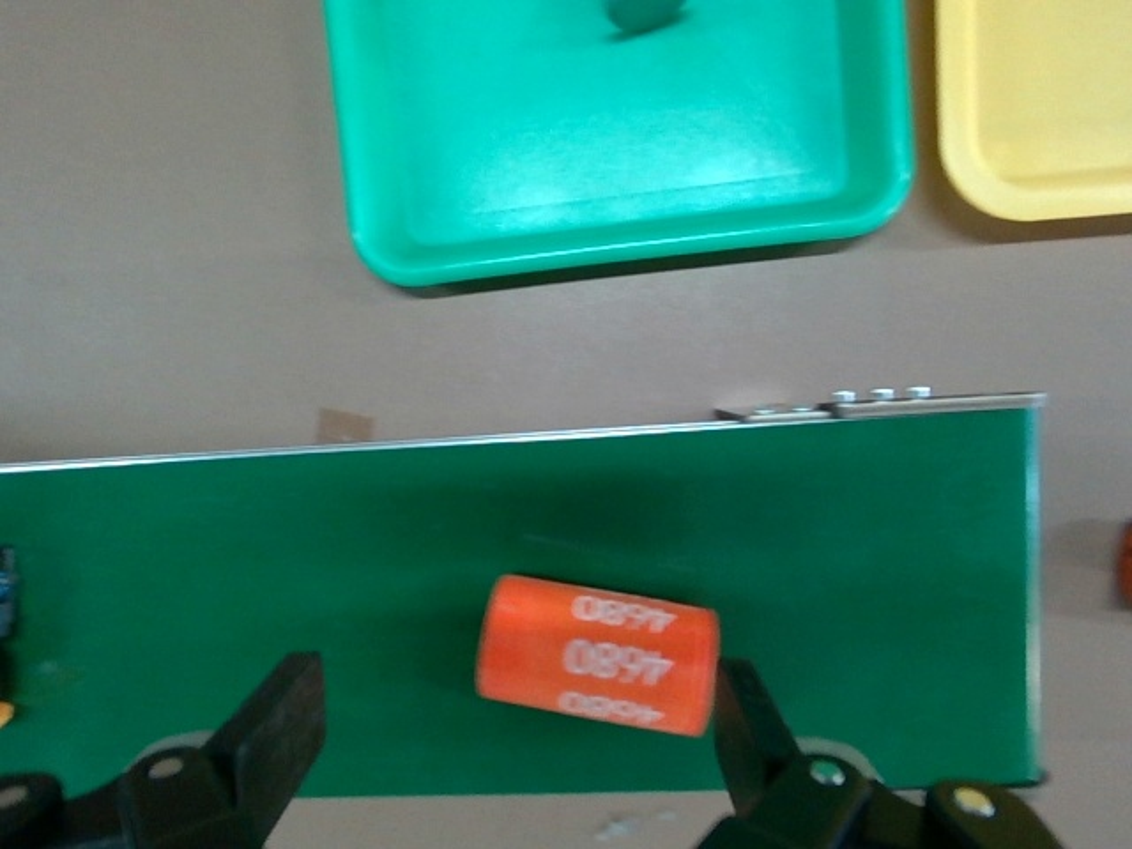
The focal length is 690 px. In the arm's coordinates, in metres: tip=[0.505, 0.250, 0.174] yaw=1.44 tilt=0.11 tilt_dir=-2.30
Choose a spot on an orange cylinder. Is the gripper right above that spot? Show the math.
Orange cylinder: at (588, 653)
Where the gripper would land: (561, 576)
Offset right in the picture ≈ 0.011 m
Offset up in the picture ≈ -0.022 m
Picture right, in the arm's axes = (cos(yaw), sin(yaw)) = (cos(1.44), sin(1.44)) = (0.130, 0.991)
Picture up, in the arm's axes = (-sin(yaw), cos(yaw)) = (-0.991, 0.130)
Move = offset right × picture right + offset up × picture up = 0.011 × (0.130, 0.991) + (-0.022) × (-0.991, 0.130) = (0.023, 0.008) m
Goal = tip + move = (0.505, 0.250) + (0.023, 0.008) = (0.528, 0.258) m
Distance to move = √(0.023² + 0.008²) = 0.024 m
Lined up (within 0.02 m)? 0.024 ≥ 0.02, so no
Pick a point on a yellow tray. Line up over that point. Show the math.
Yellow tray: at (1035, 71)
Where the gripper would land: (561, 576)
Offset right in the picture ≈ 0.211 m
Offset up in the picture ≈ 0.209 m
Picture right, in the arm's axes = (cos(yaw), sin(yaw)) = (cos(1.44), sin(1.44)) = (0.130, 0.991)
Picture up, in the arm's axes = (-sin(yaw), cos(yaw)) = (-0.991, 0.130)
Move = offset right × picture right + offset up × picture up = 0.211 × (0.130, 0.991) + 0.209 × (-0.991, 0.130) = (-0.180, 0.236) m
Goal = tip + move = (0.505, 0.250) + (-0.180, 0.236) = (0.325, 0.486) m
Distance to move = √((-0.180)² + 0.236²) = 0.297 m
Lined up already (within 0.02 m)? 0.297 ≥ 0.02, so no
